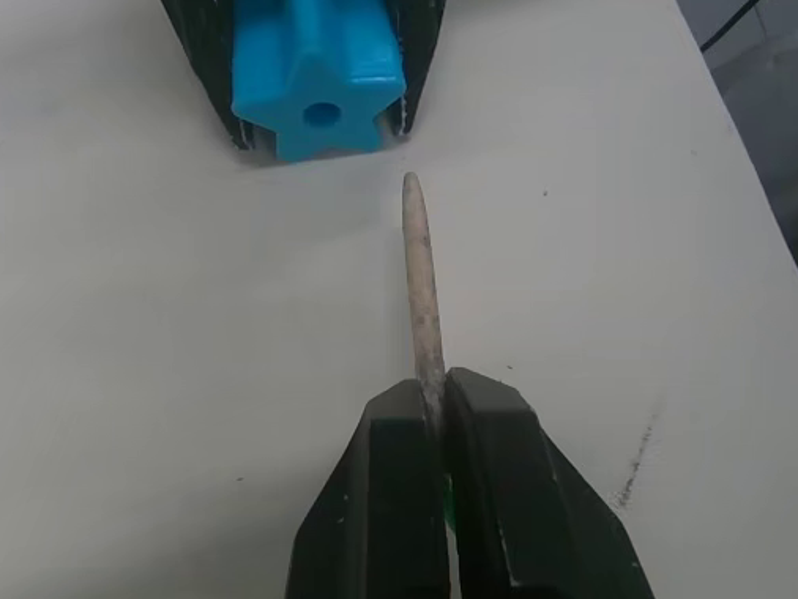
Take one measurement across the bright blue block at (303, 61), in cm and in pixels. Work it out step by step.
Physical size ≈ 3.2 cm
Edge pixels: (234, 61), (399, 61)
Size in pixels = 399 - 234 = 165 px
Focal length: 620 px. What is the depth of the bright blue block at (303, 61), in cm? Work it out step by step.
Depth = focal length * physical size / size in pixels = 620 * 3.2 / 165 = 12.0 cm
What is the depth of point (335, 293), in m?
0.123
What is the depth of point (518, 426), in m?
0.076
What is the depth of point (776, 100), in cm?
27.7
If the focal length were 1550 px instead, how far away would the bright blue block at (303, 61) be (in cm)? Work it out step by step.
Depth = focal length * physical size / size in pixels = 1550 * 3.2 / 165 = 30.1 cm
